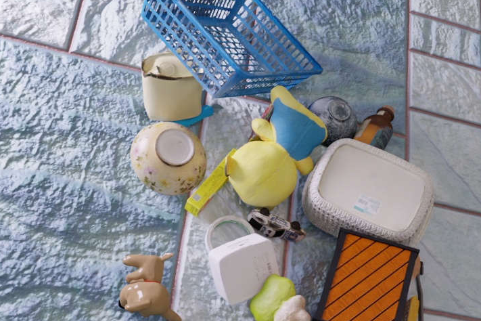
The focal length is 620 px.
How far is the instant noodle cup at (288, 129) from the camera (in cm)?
121.4
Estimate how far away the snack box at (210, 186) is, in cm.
116.0
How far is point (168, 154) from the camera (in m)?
1.10
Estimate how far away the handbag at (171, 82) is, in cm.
115.9
